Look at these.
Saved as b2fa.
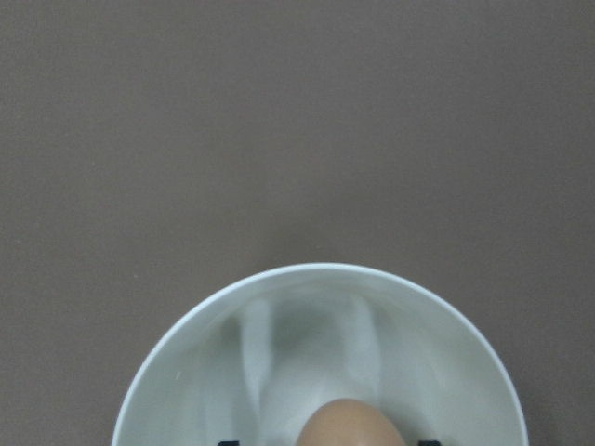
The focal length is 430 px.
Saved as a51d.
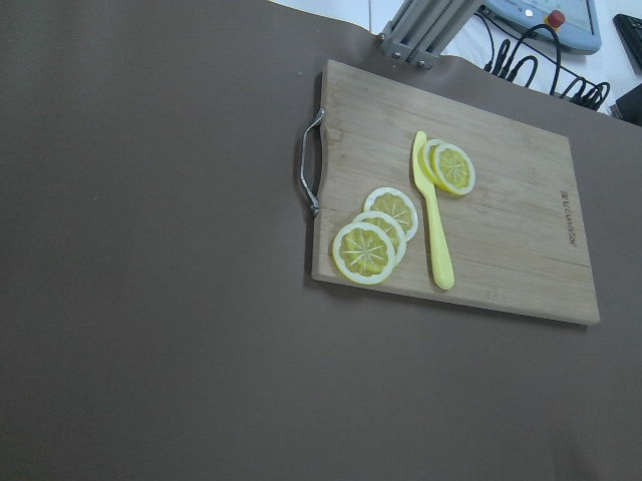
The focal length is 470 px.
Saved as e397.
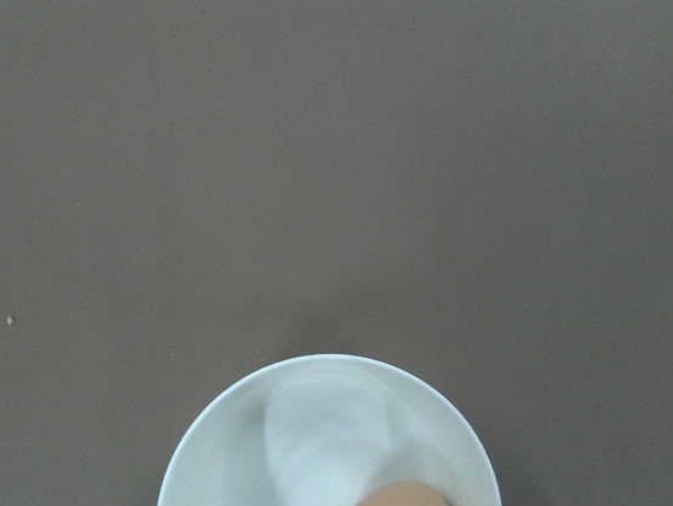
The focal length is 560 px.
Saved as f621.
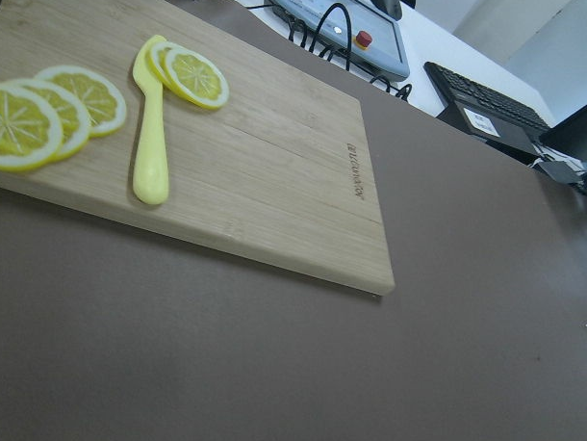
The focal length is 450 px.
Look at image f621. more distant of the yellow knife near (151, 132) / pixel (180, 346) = the yellow knife near (151, 132)
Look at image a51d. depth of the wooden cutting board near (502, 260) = 48.2 centimeters
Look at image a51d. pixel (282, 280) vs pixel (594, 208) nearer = pixel (282, 280)
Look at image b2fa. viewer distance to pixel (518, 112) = 17.6 centimeters
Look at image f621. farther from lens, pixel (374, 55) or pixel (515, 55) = pixel (515, 55)
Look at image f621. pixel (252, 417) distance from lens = 26.0 centimeters
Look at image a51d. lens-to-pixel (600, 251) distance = 56.7 centimeters
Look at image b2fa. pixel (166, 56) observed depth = 16.8 centimeters
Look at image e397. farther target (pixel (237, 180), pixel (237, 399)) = pixel (237, 180)
